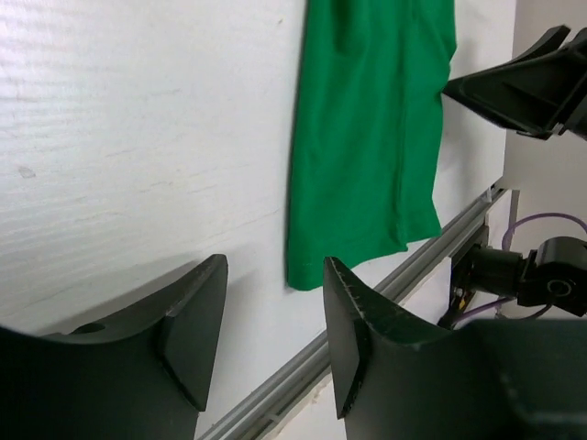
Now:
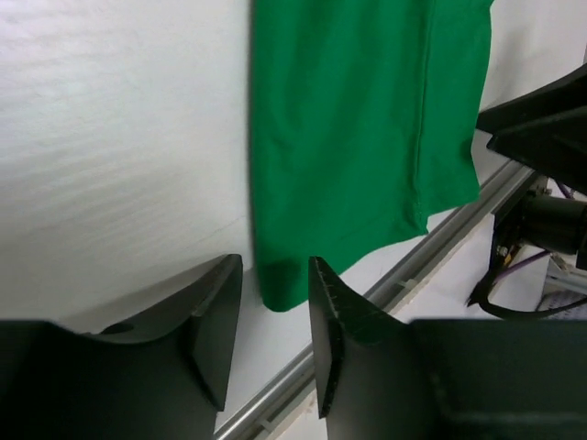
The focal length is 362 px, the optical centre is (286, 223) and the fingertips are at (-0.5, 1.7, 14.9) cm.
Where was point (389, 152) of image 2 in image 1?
[377, 184]
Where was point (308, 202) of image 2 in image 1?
[324, 207]
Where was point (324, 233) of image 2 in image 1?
[333, 236]
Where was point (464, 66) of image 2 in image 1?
[427, 129]
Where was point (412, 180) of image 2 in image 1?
[395, 205]
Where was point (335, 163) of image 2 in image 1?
[342, 181]
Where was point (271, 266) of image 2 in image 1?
[300, 250]
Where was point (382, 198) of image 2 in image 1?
[373, 219]
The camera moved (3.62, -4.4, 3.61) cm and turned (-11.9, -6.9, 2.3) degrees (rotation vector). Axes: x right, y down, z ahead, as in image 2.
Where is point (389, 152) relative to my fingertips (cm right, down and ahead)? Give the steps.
In image 1: (377, 184)
Lens distortion: small
Corrected for the turn = (377, 184) rotated by (11.9, 6.9, -2.3) degrees = (427, 97)
Disparity in y = 97 - 152 = -55 px
Pixels from centre = 97 - 223 = -126 px
Depth = (focal length × move down - pixels from centre × move ahead) / disparity = (362 × (-4.4) - (-126) × 3.61) / (-55) = (-1592.8 - (-454.86)) / (-55) = -1137.94 / (-55) = 20.7 cm
Right of the camera = (x - centre x) × depth / focal length = (389 - 286) × 20.7 / 362 = 5.9 cm
Down from the camera = (y - centre y) × depth / focal length = (152 - 223) × 20.7 / 362 = -4.1 cm
Offset = (right, down, depth) - fingertips = (5.9, -4.1, 20.7) - (-0.5, 1.7, 14.9) = (6.4, -5.8, 5.8) cm
Between the fingers? no
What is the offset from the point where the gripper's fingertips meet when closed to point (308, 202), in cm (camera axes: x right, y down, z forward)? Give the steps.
In image 1: (324, 207)
Lens distortion: small
Corrected for the turn = (324, 207) rotated by (11.9, 6.9, -2.3) degrees = (369, 126)
Disparity in y = 126 - 202 = -76 px
Pixels from centre = 126 - 223 = -97 px
Depth = (focal length × move down - pixels from centre × move ahead) / disparity = (362 × (-4.4) - (-97) × 3.61) / (-76) = (-1592.8 - (-350.17)) / (-76) = -1242.63 / (-76) = 16.4 cm
Right of the camera = (x - centre x) × depth / focal length = (308 - 286) × 16.4 / 362 = 1.0 cm
Down from the camera = (y - centre y) × depth / focal length = (202 - 223) × 16.4 / 362 = -1.0 cm
Offset = (right, down, depth) - fingertips = (1.0, -1.0, 16.4) - (-0.5, 1.7, 14.9) = (1.5, -2.7, 1.5) cm
Between the fingers? no
